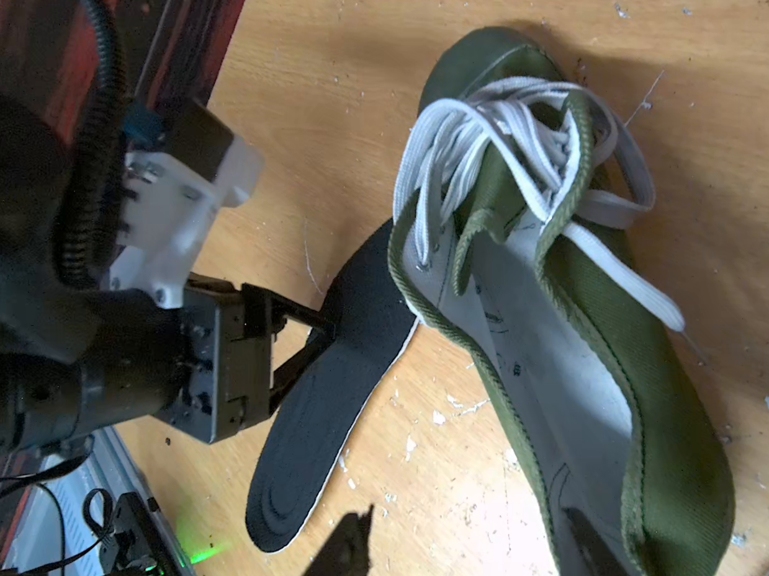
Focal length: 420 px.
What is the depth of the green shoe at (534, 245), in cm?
17.7
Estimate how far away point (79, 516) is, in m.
0.45
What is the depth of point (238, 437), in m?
0.34
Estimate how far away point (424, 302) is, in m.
0.17
